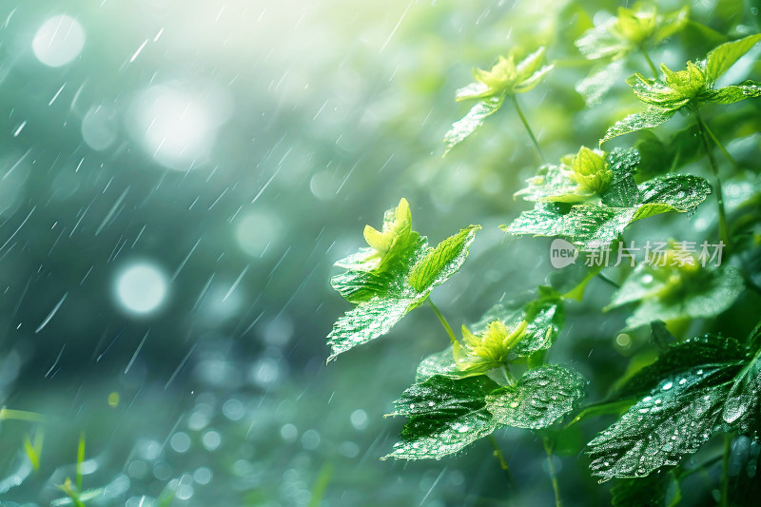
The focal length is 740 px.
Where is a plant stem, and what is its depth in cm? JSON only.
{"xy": [716, 181], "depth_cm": 29.2}
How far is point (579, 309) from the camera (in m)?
0.396
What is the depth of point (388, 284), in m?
0.265
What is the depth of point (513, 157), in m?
0.463
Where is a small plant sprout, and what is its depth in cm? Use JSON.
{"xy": [497, 92], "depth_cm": 31.8}
